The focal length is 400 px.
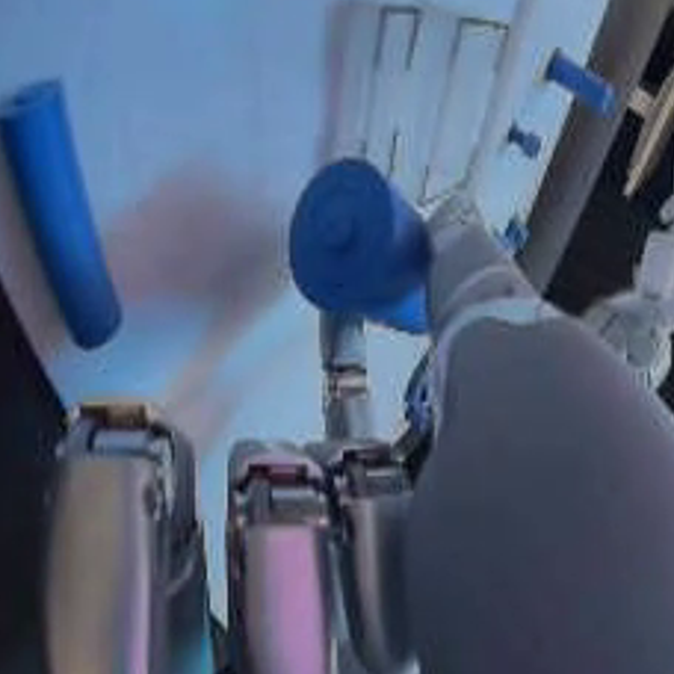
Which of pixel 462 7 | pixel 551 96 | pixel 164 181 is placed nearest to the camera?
pixel 164 181

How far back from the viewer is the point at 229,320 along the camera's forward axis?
0.483 feet

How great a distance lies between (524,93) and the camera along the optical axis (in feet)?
0.706

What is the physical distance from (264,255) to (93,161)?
6.8cm

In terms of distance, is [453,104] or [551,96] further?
[551,96]

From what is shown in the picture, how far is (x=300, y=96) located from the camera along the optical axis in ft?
0.399

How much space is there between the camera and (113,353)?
0.377 ft

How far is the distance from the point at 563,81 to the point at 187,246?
0.235m

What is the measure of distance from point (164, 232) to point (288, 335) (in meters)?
0.077

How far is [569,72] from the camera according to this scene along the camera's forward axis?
0.207 metres

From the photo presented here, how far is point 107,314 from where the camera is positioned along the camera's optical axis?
0.302 feet

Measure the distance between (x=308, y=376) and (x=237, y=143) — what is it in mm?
113

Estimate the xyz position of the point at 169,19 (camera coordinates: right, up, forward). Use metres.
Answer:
(-0.042, 0.061, 0.084)

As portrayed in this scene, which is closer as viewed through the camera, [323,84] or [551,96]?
[323,84]

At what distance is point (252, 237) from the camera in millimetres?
137

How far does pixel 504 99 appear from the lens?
0.200 m

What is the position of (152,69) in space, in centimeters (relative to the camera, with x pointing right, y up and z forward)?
(-4.7, 5.2, 8.7)
